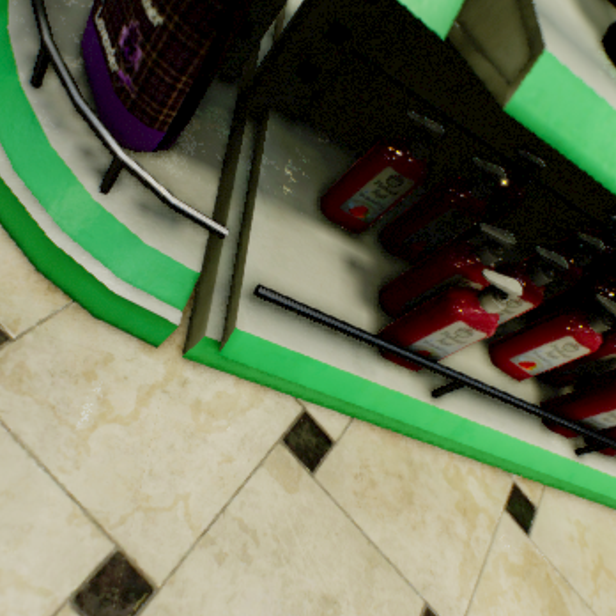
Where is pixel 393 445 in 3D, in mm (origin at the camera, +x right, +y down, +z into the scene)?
(184, 299, 1229)

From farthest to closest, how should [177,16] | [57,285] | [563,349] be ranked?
1. [563,349]
2. [57,285]
3. [177,16]

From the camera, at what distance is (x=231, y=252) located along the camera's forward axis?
1064 mm

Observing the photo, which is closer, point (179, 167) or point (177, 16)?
point (177, 16)

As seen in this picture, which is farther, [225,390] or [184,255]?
[225,390]

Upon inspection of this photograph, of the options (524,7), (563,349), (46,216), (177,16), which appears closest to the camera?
(524,7)

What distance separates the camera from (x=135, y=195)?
3.05 ft

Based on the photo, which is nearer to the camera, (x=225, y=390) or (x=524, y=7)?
(x=524, y=7)

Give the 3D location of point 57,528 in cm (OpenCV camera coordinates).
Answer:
(-36, 31, 79)

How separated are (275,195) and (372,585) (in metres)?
0.77

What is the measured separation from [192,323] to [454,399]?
1.83ft

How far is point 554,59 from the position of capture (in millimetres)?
512

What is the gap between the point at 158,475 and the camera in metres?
0.90

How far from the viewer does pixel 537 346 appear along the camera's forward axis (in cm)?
122

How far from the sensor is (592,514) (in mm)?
1538

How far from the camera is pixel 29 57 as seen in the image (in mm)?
928

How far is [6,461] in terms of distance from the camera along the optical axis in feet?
2.58

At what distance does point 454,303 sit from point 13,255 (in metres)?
0.74

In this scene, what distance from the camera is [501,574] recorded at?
125 cm

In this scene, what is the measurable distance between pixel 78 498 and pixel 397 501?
64 cm

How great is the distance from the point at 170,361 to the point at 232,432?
17cm

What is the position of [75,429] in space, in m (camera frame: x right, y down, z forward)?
(-0.36, 0.19, 0.86)

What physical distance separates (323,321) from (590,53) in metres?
0.51
